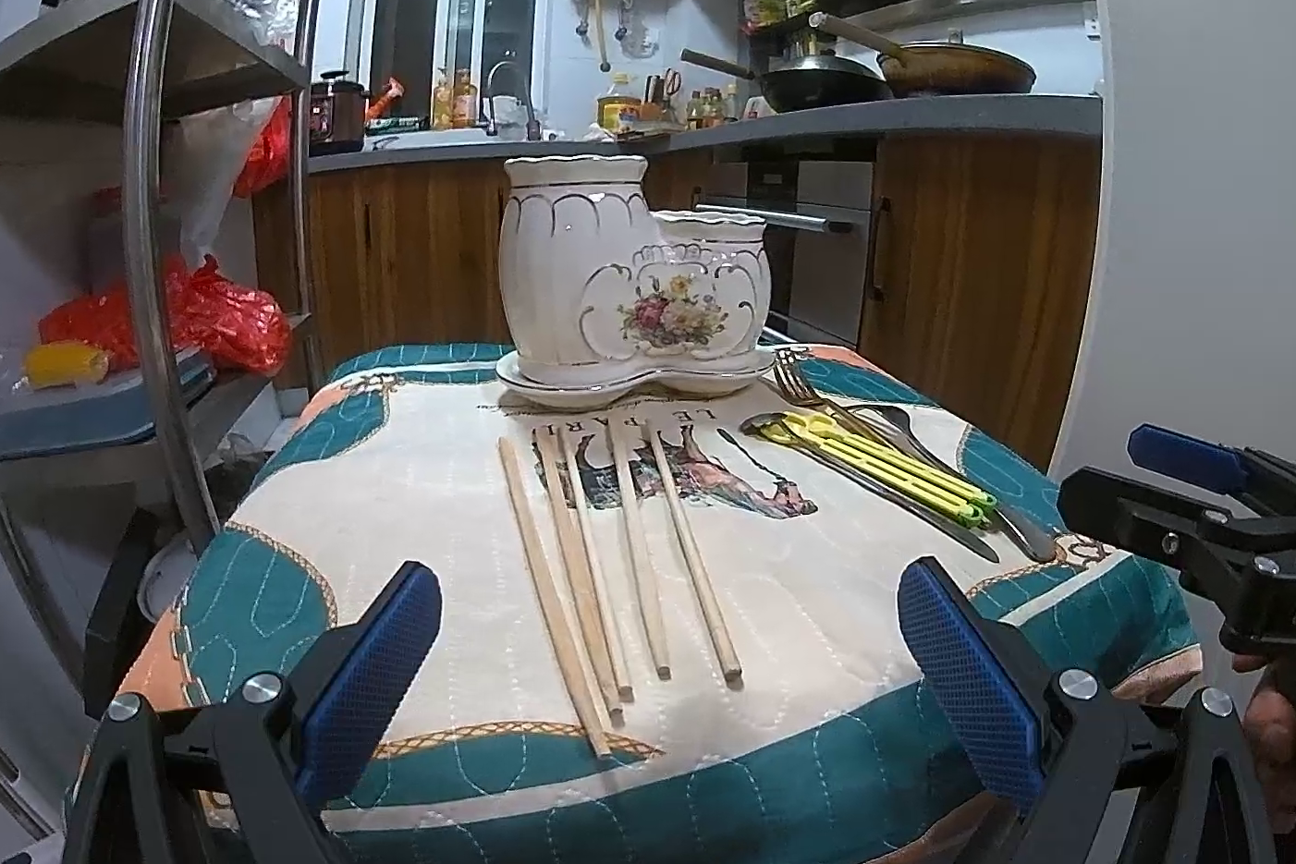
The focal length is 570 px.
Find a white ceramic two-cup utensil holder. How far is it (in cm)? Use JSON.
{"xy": [630, 286], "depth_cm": 31.5}
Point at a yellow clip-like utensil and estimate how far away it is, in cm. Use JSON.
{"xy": [875, 467], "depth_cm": 27.6}
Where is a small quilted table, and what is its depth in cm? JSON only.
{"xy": [395, 508], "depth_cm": 23.0}
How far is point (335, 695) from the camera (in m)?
0.064
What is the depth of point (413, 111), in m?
1.890
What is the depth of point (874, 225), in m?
0.751
